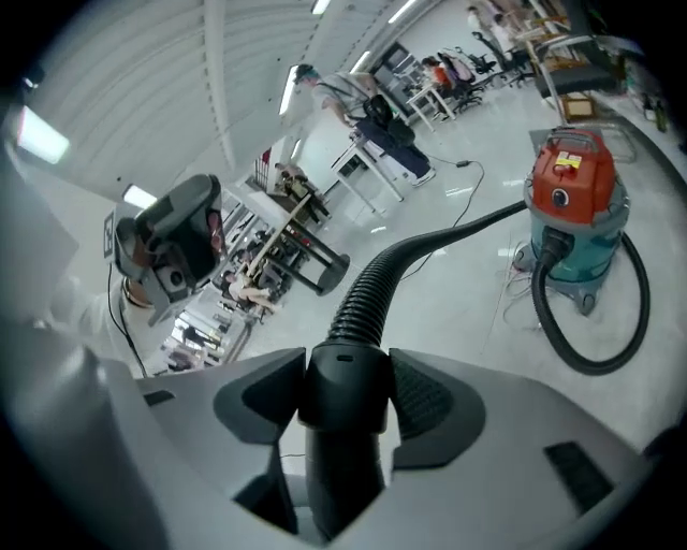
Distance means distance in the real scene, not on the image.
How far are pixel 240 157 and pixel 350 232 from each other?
11.890 feet

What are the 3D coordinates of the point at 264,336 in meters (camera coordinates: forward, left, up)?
(2.482, 1.381, -1.113)

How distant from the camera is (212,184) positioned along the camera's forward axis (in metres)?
0.136

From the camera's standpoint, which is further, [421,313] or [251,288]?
[251,288]

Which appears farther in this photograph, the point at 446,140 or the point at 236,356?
the point at 236,356

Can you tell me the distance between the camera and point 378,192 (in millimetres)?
2491

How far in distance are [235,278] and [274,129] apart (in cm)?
404.8

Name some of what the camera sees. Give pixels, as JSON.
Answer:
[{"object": "vacuum hose", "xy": [369, 285]}]

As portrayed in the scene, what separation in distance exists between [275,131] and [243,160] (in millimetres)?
1260

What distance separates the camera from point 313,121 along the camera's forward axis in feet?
14.185

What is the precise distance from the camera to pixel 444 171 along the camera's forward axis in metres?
1.356

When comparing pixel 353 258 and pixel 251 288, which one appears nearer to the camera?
pixel 353 258

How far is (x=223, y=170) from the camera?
3.093 meters

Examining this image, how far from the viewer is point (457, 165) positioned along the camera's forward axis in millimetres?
1215

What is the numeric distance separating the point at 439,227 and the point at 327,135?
5.836 metres

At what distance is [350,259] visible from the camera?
1.780 metres

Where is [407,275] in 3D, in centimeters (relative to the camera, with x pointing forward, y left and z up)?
(99.1, -38.9, -2.7)

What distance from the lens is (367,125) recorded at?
118.2cm
